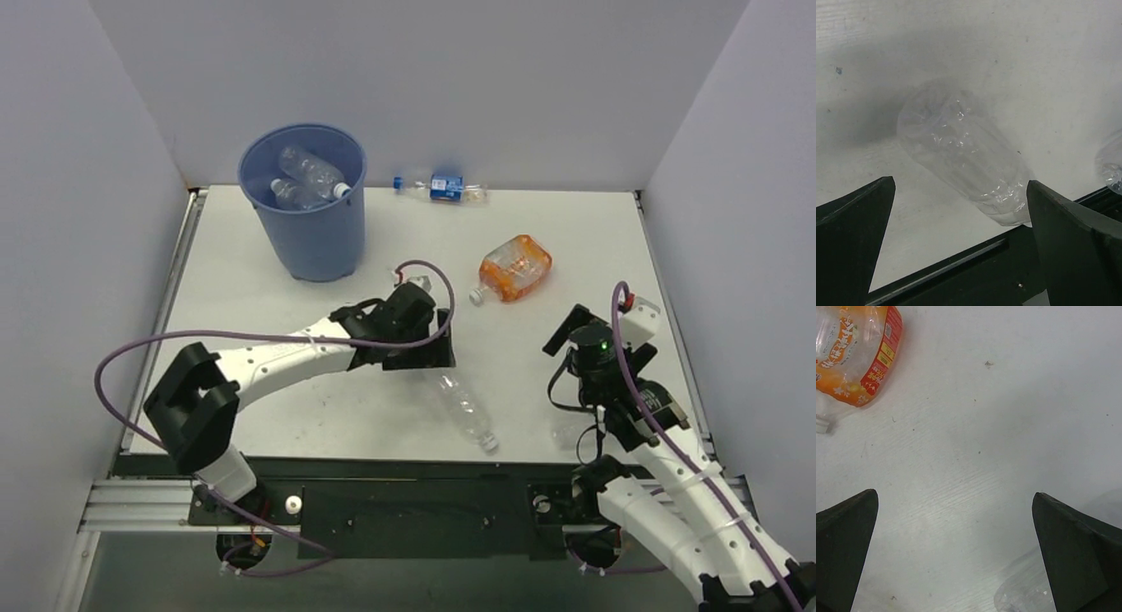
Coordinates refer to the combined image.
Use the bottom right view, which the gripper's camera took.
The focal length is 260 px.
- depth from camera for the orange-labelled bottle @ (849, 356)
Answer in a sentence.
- The camera is separated from the orange-labelled bottle @ (849, 356) by 32.1 cm.
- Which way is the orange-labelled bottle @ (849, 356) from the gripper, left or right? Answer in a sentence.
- The side of the gripper that the orange-labelled bottle @ (849, 356) is on is the left.
